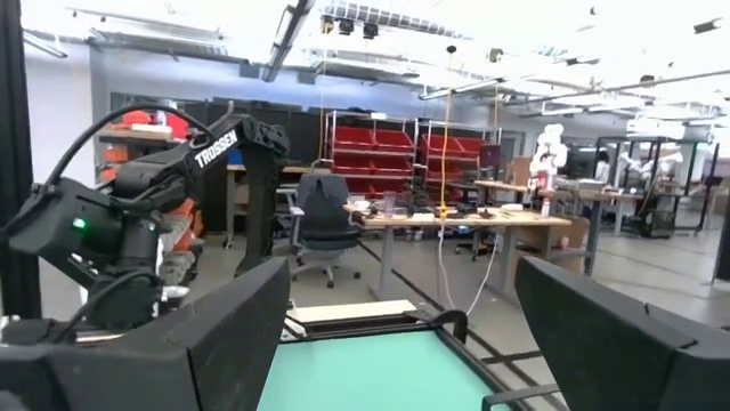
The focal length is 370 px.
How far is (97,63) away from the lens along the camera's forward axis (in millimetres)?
4574

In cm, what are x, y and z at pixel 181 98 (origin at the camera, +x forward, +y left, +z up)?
(492.7, 247.9, 145.7)

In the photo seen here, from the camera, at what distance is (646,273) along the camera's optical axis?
3978 millimetres

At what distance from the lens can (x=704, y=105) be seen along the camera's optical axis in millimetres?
5073

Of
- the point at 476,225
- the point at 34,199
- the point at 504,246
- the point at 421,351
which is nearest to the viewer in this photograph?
the point at 34,199

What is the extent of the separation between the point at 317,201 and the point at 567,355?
3.432 metres

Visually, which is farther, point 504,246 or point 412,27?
point 412,27

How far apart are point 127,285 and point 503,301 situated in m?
3.286

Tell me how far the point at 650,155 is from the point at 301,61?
5.075 metres

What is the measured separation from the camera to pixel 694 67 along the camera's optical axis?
4.806 metres

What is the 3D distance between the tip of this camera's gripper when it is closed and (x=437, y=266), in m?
4.107

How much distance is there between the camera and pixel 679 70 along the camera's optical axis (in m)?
4.846

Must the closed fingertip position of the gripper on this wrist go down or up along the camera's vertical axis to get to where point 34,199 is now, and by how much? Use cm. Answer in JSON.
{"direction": "up", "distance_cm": 2.6}

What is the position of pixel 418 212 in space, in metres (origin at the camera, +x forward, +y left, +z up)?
(2.843, -0.394, -0.042)

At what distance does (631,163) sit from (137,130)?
5948 mm

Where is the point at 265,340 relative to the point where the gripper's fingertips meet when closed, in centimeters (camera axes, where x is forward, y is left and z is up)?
(-2.2, 3.5, -1.3)

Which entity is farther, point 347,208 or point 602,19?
point 602,19

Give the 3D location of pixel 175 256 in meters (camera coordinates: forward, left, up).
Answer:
(2.976, 1.551, -0.395)

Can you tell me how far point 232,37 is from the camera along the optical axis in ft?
14.204

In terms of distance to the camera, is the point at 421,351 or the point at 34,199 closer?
the point at 34,199

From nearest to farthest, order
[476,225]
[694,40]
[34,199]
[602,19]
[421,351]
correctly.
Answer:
[34,199], [421,351], [476,225], [602,19], [694,40]

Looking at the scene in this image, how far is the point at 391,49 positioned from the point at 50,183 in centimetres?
493.0

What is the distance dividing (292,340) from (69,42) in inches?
212.93

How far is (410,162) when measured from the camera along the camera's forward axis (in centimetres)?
483.9

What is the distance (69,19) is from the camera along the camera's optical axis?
157.00 inches

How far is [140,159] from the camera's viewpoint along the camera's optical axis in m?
0.451

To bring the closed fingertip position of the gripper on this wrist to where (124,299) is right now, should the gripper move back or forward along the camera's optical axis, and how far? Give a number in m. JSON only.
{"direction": "forward", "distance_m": 0.256}
